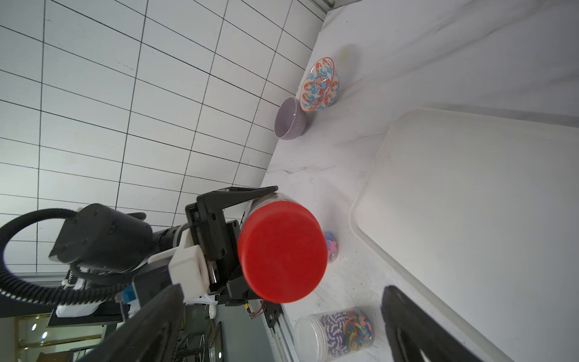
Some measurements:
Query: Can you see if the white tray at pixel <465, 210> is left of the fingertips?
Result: no
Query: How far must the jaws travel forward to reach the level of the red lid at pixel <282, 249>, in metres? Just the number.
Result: 0.045
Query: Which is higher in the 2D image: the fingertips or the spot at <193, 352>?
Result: the fingertips
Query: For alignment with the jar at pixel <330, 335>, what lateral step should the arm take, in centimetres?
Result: 6.7 right
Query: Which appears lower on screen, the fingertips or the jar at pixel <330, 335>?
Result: the jar at pixel <330, 335>
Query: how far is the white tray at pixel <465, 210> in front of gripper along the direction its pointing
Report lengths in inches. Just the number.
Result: 5.8
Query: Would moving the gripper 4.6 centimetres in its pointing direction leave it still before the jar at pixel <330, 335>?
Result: yes
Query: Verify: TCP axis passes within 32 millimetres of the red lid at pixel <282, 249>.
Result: yes
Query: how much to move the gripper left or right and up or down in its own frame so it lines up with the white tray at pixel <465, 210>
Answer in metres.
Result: 0.226 right, then 0.054 down
